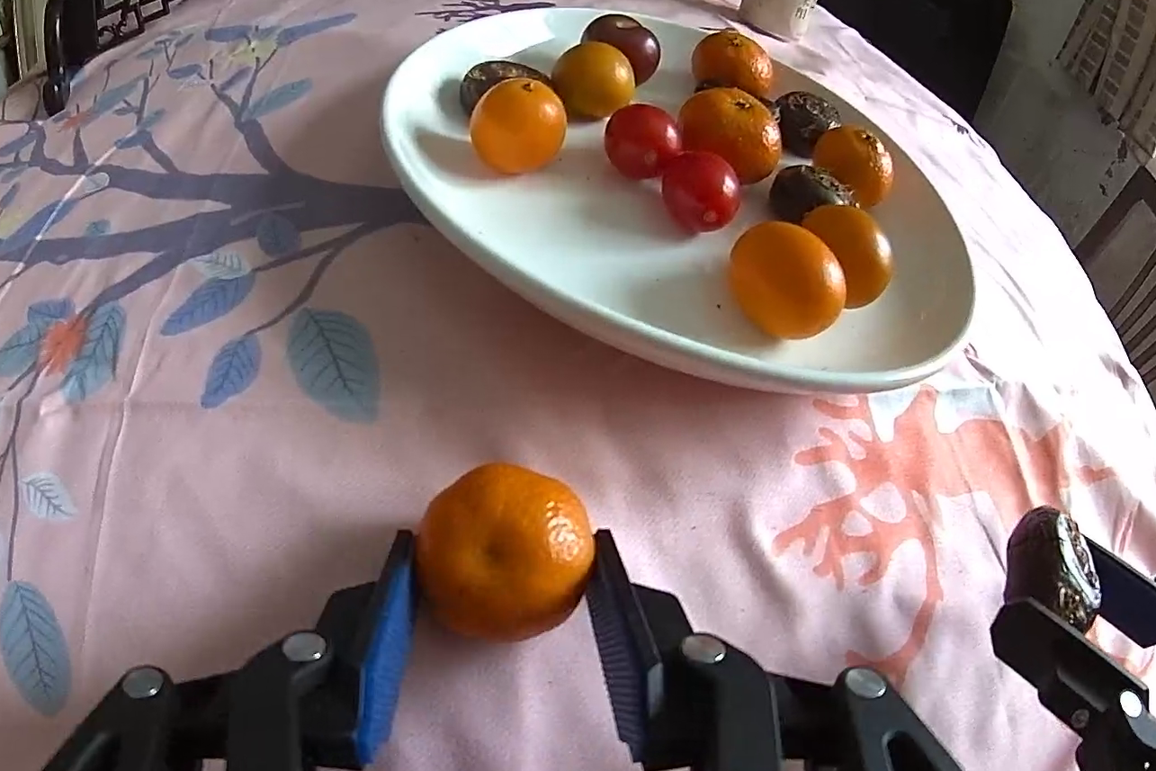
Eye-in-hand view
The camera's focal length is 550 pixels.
How wide should I open the fingers to get around the round orange mandarin located at (506, 548)? Answer in a sentence.
Side to side, the width of the round orange mandarin located at (506, 548) is about 3.6 centimetres.

Can you tell how far the round orange mandarin located at (506, 548) is from the camera? Answer in a sentence.
The round orange mandarin located at (506, 548) appears at a camera distance of 10.5 centimetres.

